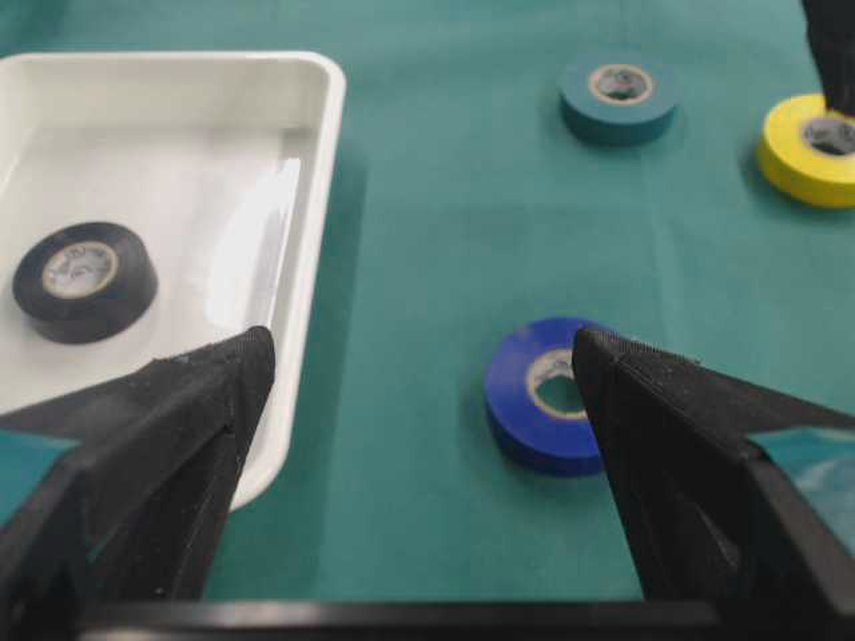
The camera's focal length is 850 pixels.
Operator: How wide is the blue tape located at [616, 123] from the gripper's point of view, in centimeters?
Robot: Something like 6.7 cm.
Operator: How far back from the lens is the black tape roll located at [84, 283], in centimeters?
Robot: Approximately 43.2 cm.
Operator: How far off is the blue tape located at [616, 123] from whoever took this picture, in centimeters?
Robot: Depth: 49.3 cm.
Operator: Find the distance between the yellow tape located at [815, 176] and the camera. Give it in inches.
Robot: The camera is 18.1 in from the yellow tape located at [815, 176].
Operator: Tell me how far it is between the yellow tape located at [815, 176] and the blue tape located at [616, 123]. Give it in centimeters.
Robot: About 11.2 cm apart.
